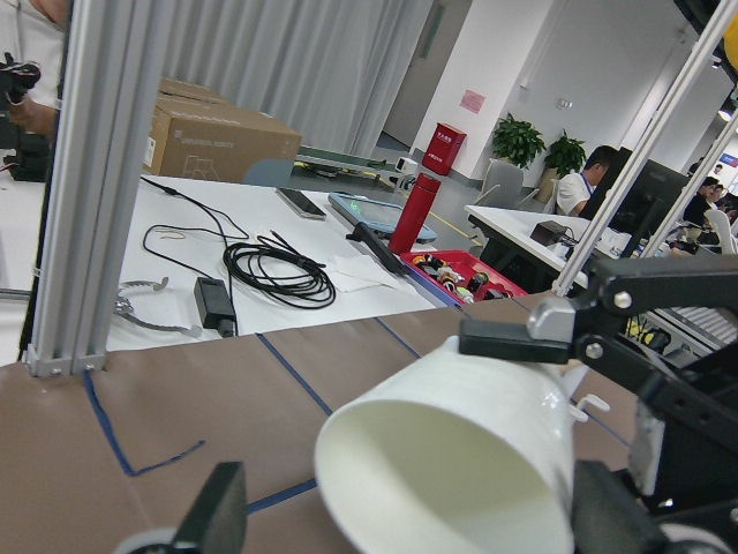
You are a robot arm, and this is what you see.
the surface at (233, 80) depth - 366.1 centimeters
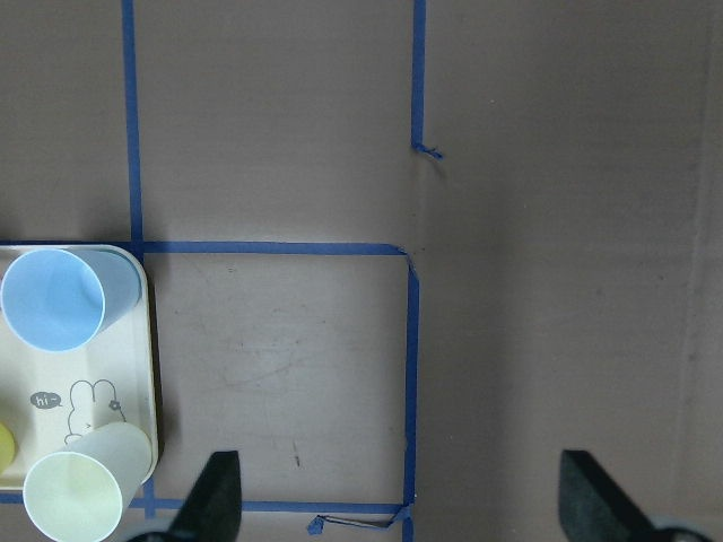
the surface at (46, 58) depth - 43.6 centimeters
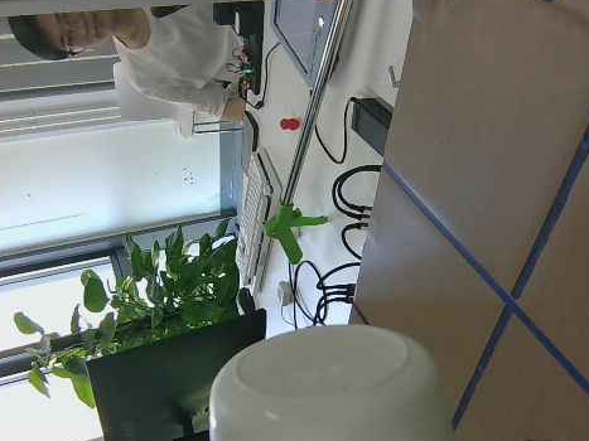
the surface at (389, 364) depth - 14.7 centimeters
